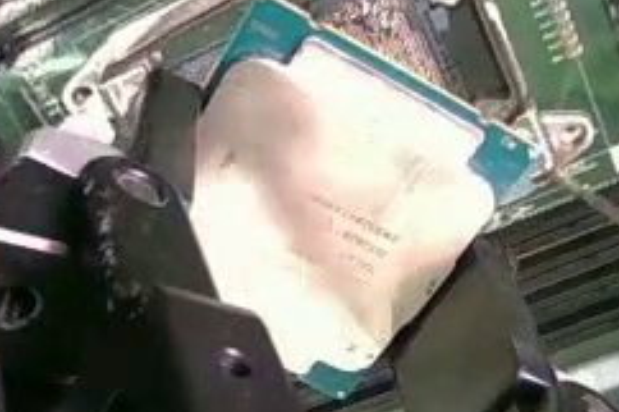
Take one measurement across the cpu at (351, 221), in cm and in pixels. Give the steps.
Physical size ≈ 4.2 cm
Endpoints: (198, 135), (445, 275)
Size in the image = √((445 - 198)² + (275 - 135)²) = 284 px
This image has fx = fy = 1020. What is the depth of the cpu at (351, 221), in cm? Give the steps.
Depth = focal length × physical size / size in the image = 1020 × 4.2 / 284 = 15.1 cm
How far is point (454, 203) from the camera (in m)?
0.14
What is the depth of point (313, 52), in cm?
13.7
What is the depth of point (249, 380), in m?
0.09
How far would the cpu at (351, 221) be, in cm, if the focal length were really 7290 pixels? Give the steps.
Depth = focal length × physical size / size in the image = 7290 × 4.2 / 284 = 107.8 cm
